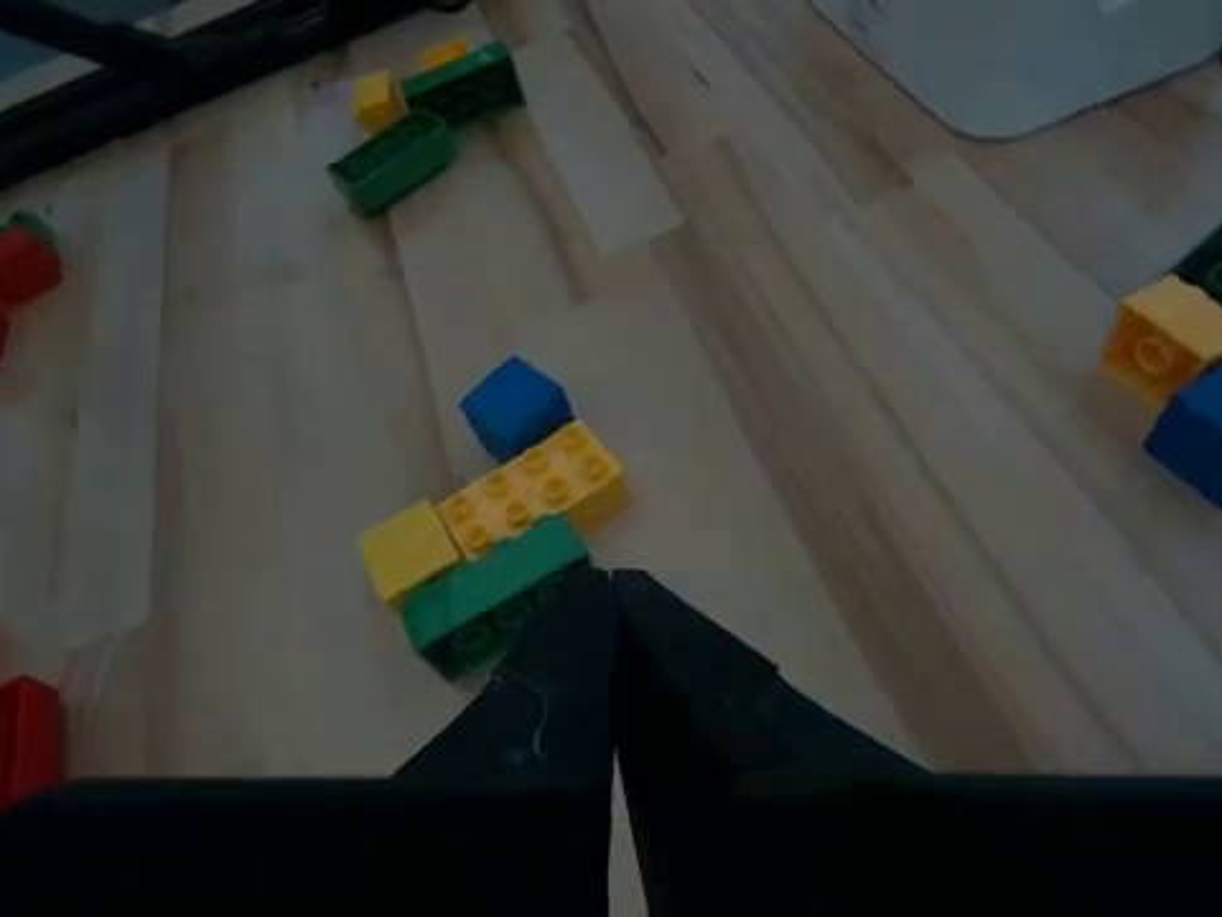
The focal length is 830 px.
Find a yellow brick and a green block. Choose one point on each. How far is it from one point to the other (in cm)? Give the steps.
Yellow brick: pixel (563, 475), depth ≈ 29.9 cm
Green block: pixel (467, 612), depth ≈ 26.5 cm
Difference across the image ≈ 5.4 cm
Depth difference = 29.9 − 26.5 = 3.4 cm
Total distance = √(difference across the image² + depth difference²) = √(5.4² + 3.4²) = 6.4 cm
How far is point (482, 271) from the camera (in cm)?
40.5
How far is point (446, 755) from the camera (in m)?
0.061
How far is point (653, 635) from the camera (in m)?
0.085
